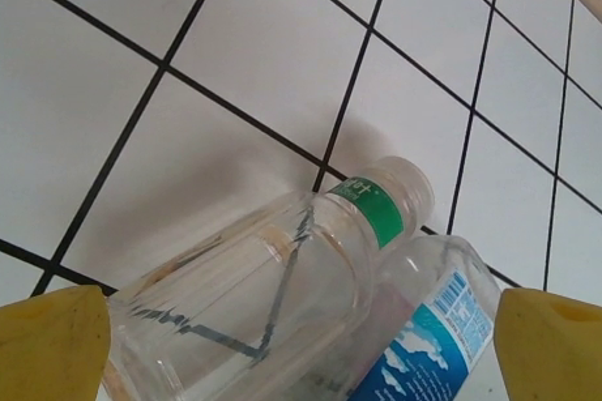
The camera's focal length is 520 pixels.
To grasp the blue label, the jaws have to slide right.
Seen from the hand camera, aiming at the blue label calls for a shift down.
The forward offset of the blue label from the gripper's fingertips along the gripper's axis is 67 mm.
